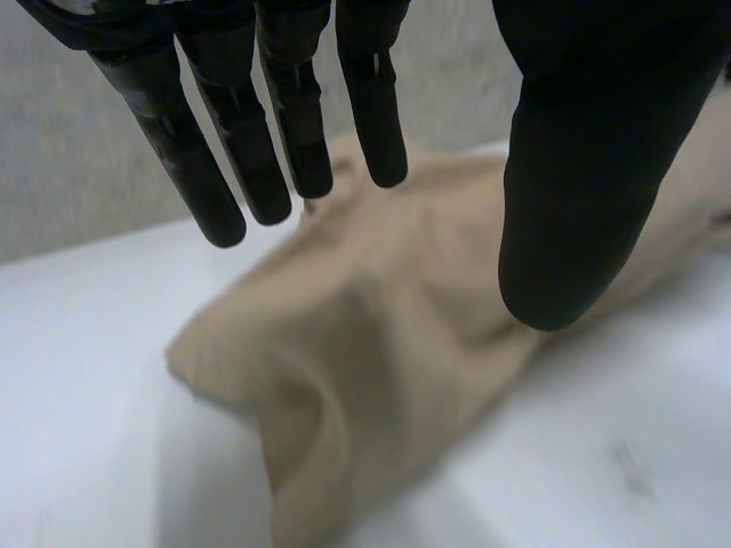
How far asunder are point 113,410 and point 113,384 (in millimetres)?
32

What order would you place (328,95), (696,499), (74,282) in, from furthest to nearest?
(328,95)
(74,282)
(696,499)

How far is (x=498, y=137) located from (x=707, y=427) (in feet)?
2.219

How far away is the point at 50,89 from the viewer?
1.936 ft

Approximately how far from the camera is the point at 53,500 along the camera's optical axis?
305mm

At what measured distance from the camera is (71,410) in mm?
370

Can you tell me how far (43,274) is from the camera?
569 millimetres

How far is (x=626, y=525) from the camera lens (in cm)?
28.1

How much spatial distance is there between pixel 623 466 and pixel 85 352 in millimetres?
470

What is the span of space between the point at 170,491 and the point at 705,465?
37.3 cm

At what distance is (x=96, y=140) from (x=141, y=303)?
0.292 metres

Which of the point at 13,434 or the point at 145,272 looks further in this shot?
the point at 145,272

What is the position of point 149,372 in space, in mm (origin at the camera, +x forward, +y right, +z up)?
(404, -197, -86)

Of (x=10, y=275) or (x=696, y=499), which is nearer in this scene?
(x=696, y=499)

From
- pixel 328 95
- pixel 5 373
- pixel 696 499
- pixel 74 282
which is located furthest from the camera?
pixel 328 95

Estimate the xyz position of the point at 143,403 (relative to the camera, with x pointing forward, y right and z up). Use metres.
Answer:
(0.374, -0.188, -0.106)

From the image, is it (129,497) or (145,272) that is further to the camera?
(145,272)

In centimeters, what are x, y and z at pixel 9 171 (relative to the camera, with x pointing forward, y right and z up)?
(60.1, -48.3, 14.4)

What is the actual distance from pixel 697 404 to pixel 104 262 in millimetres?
662

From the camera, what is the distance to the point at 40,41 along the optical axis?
0.572 meters

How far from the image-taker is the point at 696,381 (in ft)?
1.213

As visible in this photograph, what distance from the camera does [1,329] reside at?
0.456 metres

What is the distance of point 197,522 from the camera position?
0.959 ft
